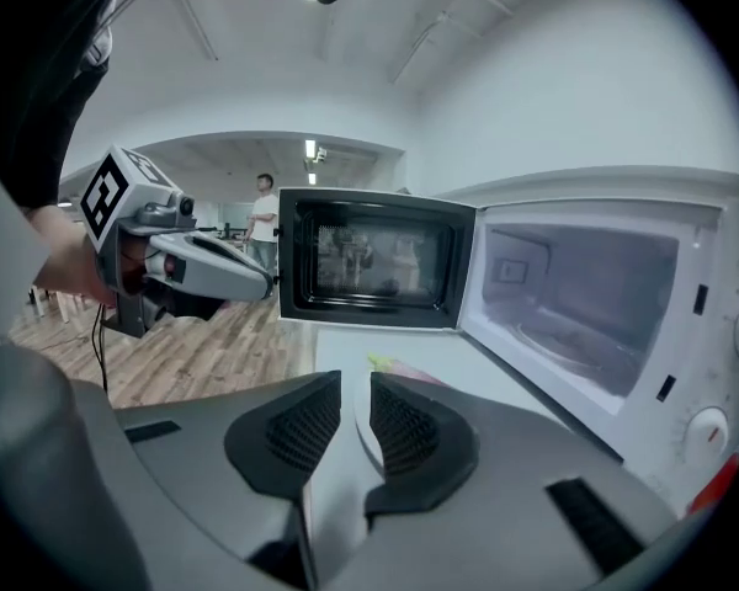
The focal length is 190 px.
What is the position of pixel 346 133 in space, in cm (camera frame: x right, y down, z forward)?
(-26.4, -202.3, 184.7)

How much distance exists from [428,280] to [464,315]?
10.6cm

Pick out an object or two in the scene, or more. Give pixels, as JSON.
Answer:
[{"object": "person", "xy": [265, 214]}]

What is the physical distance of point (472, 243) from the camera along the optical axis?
0.314 m

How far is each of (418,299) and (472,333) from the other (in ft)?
0.403

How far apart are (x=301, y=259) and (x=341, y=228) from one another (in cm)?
9.0

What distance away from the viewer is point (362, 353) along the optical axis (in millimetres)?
291

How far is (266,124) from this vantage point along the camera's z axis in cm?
155.4

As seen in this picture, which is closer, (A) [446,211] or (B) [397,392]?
(B) [397,392]

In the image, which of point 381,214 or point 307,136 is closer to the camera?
point 381,214

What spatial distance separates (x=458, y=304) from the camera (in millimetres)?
349

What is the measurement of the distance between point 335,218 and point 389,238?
10.0 cm

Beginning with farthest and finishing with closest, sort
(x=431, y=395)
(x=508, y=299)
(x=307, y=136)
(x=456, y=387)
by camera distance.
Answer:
1. (x=307, y=136)
2. (x=508, y=299)
3. (x=456, y=387)
4. (x=431, y=395)

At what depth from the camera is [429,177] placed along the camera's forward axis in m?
1.996

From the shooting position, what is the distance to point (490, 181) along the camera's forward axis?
1.215 metres

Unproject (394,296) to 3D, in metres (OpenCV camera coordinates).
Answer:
(0.048, 0.001, 0.352)

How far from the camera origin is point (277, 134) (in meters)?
1.733

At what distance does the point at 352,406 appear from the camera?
19.0 centimetres
